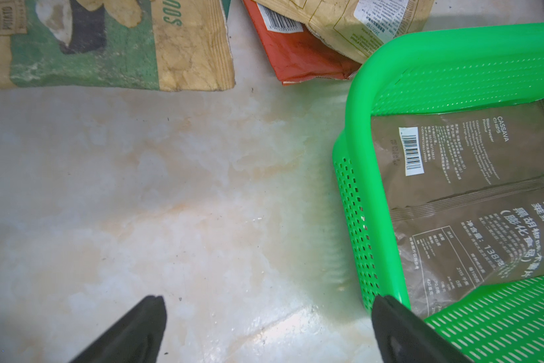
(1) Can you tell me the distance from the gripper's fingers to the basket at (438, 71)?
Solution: About 20.6 cm.
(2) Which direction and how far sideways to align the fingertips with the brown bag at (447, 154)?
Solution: About 21.0 cm to the right, I think.
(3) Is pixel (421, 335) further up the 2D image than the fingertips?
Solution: No.
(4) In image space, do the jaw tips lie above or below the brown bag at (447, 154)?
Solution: The jaw tips appear below the brown bag at (447, 154) in the picture.
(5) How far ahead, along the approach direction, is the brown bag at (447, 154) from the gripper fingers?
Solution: 17.0 cm from the fingertips.
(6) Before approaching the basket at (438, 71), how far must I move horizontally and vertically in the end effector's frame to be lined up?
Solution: Go 14.1 cm to the right and 7.6 cm up.
